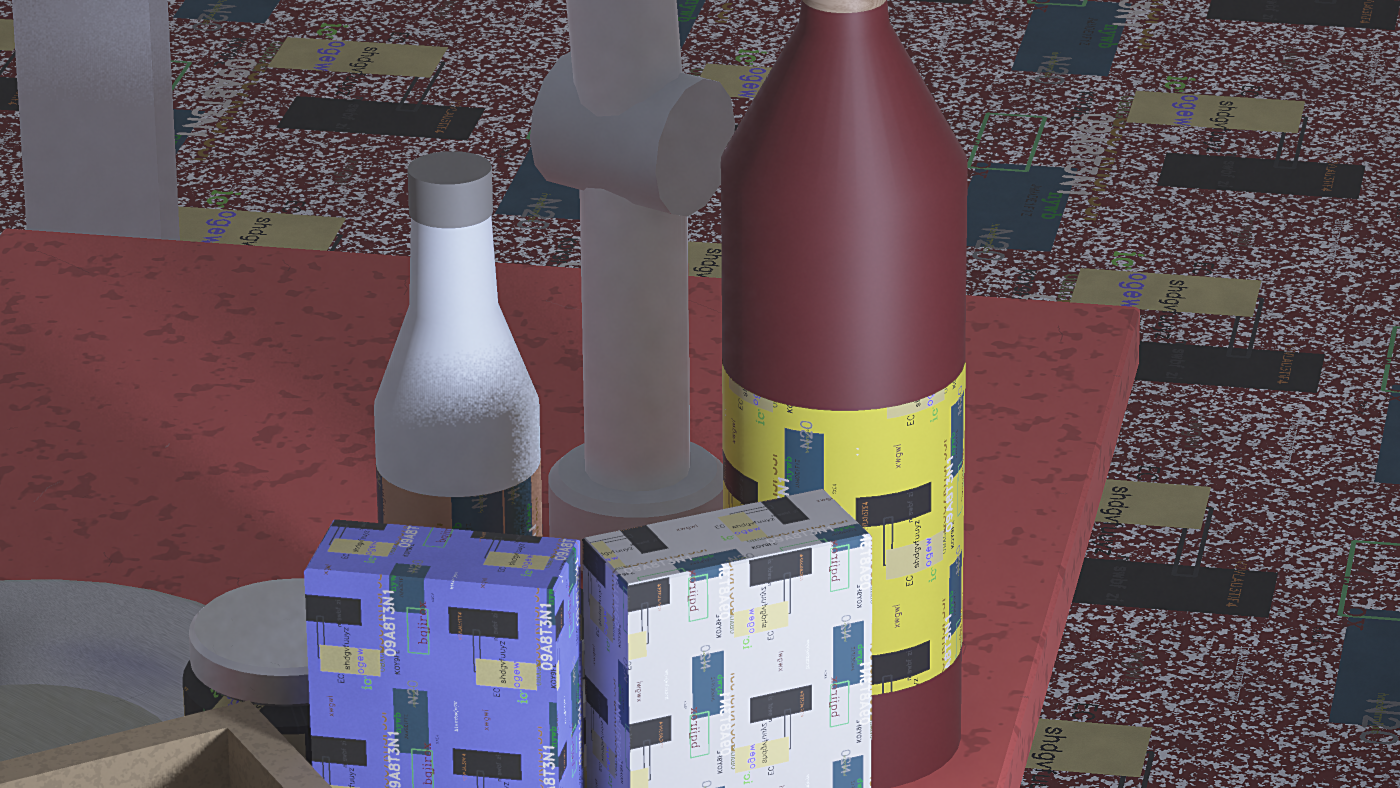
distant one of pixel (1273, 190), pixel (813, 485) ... pixel (1273, 190)
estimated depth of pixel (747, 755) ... 2.0 meters
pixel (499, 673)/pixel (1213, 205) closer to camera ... pixel (499, 673)
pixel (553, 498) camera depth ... 2.3 meters
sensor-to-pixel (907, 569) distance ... 2.1 meters
